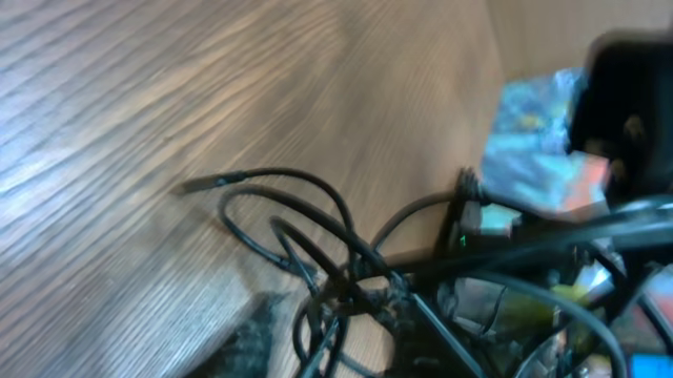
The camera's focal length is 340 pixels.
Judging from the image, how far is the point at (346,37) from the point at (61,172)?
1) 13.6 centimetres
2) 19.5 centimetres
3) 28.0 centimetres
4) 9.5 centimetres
3
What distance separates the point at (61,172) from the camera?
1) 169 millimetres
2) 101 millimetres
1
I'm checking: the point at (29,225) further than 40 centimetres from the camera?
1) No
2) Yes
1
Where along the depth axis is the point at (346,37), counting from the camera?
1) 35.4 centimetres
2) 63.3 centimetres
1
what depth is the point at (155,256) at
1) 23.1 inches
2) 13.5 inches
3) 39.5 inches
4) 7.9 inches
4
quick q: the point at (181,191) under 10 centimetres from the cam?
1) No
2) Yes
1
